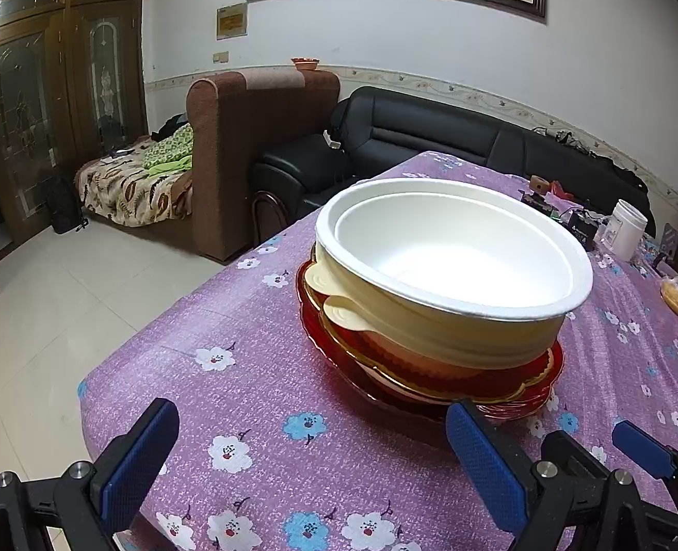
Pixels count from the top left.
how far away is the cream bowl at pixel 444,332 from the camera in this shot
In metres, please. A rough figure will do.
0.11 metres
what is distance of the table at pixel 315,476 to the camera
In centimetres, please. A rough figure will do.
14 centimetres
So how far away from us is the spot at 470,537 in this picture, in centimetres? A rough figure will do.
11 centimetres
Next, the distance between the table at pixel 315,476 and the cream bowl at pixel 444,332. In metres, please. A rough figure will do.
0.10 metres
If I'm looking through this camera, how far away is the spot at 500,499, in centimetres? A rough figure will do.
6 centimetres
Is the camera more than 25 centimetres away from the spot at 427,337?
nope
